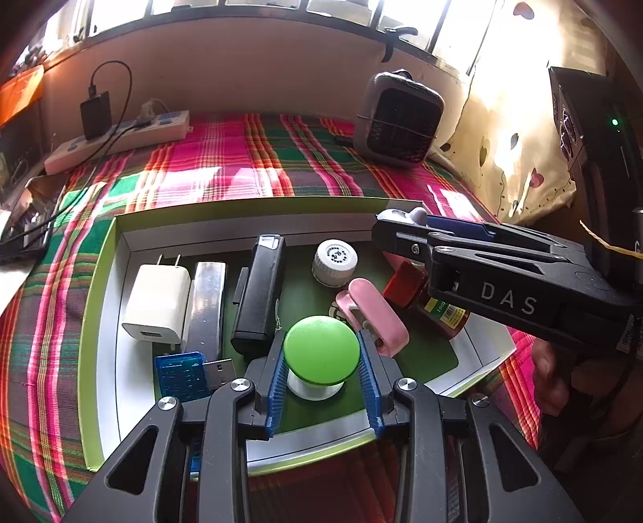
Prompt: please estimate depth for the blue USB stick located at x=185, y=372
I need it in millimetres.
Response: It's roughly 87 mm from the lens.

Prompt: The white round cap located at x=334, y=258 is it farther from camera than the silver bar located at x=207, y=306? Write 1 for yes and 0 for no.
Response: 1

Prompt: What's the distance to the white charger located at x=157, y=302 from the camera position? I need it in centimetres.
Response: That's 10.6 cm.

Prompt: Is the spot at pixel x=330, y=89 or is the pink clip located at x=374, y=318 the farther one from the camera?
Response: The spot at pixel x=330, y=89 is further.

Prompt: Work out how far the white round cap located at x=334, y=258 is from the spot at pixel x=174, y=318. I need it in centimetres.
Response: I'd say 10.0 cm.

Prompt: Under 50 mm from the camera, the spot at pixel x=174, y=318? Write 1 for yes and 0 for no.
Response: 0

